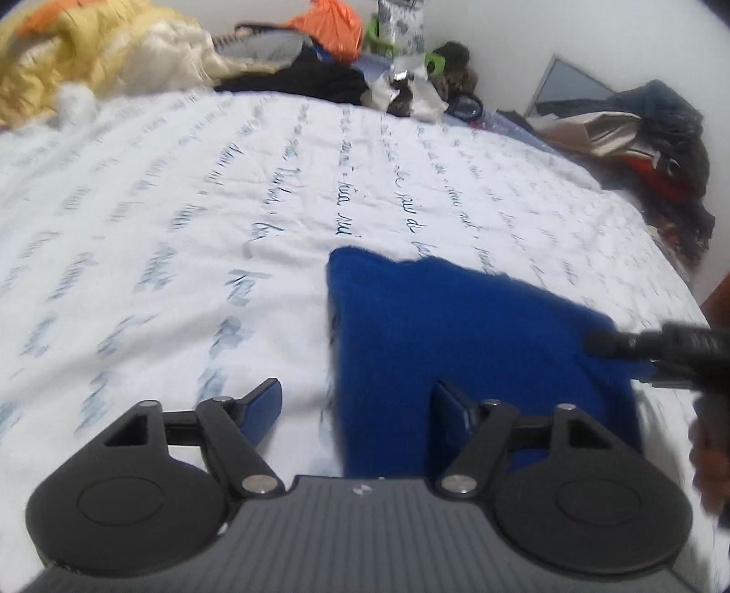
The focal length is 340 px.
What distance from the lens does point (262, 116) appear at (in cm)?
41.1

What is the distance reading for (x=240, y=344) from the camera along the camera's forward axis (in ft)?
0.59

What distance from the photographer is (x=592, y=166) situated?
3.953 feet

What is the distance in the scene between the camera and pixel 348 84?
1.900ft

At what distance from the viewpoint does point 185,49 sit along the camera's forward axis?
1.381ft

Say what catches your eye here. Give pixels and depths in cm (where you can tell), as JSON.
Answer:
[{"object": "white script-printed bedspread", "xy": [183, 228], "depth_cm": 22.8}, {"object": "small deep-blue fleecy garment", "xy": [456, 347]}]

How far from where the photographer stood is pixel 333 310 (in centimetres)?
21.2

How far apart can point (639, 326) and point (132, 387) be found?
1.624 ft

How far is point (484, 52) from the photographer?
1.99 meters

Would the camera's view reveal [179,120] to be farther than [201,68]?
No

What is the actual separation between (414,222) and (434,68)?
235.5 centimetres

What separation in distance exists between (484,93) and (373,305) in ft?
9.10

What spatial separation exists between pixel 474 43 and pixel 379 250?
2866mm

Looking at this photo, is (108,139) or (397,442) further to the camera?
(108,139)

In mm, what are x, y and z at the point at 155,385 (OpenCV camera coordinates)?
(-107, 42, 150)

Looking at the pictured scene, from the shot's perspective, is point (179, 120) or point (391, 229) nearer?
point (391, 229)

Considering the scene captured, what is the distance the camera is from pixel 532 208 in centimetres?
42.3

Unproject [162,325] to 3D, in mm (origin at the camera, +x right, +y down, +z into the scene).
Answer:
(-115, 12, 173)
